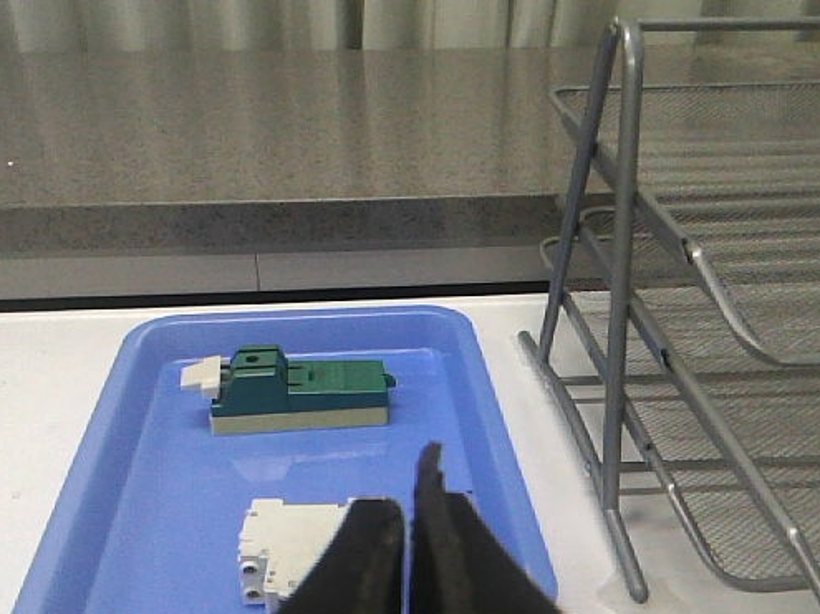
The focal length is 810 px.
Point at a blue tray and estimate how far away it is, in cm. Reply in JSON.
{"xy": [126, 498], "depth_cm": 49.4}
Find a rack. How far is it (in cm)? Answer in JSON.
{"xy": [622, 298], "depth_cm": 42.6}
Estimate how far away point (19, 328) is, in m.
0.676
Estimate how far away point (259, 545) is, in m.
0.411
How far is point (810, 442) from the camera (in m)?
0.524
